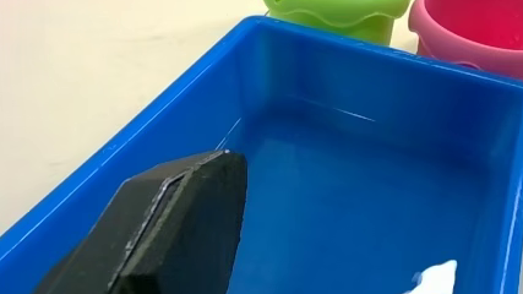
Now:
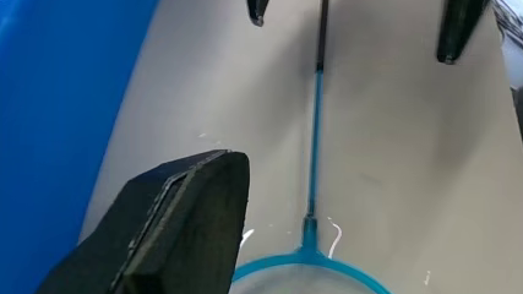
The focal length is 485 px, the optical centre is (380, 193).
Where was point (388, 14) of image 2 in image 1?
out of view
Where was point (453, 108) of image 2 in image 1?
out of view
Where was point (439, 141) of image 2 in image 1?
out of view
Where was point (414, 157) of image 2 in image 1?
out of view
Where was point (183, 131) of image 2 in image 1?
out of view
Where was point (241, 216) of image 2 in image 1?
on the gripper
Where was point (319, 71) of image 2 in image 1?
out of view
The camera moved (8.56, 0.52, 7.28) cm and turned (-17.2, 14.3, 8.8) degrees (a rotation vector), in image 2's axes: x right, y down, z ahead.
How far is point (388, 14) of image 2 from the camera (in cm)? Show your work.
Same point in image 1: out of view, so can't triangulate
Depth ≈ 22.6 cm
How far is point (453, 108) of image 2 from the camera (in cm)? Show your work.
Same point in image 1: out of view, so can't triangulate
Depth ≈ 21.0 cm
